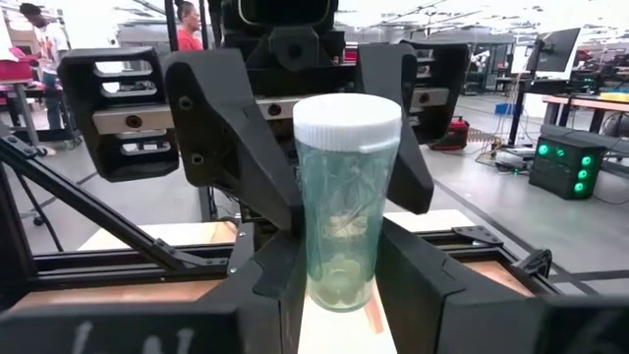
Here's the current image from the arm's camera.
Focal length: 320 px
which is deeper the pale teal bottle at (346, 210) or the surface at (424, 92)
=> surface at (424, 92)
what depth is the surface at (558, 42) at
Measure in metres.
=> 3.29
Along the viewing direction, how far away is the surface at (150, 186)? Measure in metres.
=> 3.00
